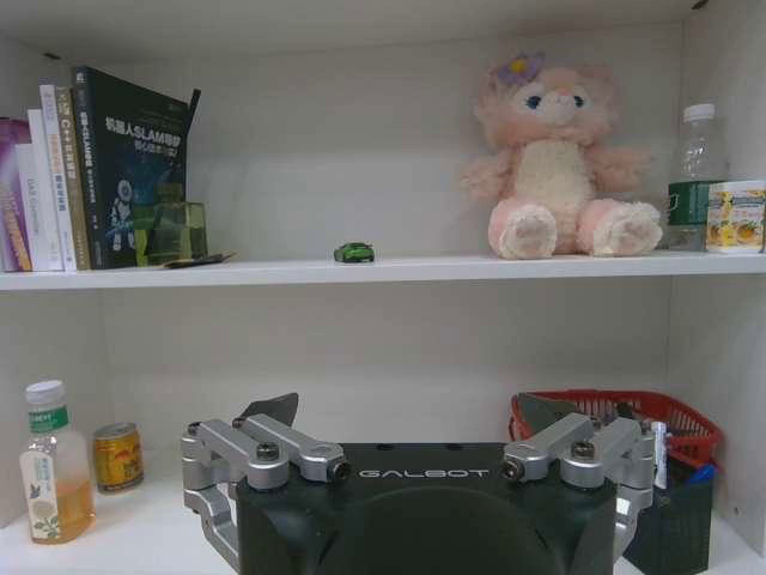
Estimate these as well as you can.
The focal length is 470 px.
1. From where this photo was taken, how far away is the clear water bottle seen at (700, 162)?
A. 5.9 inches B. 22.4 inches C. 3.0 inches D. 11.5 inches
B
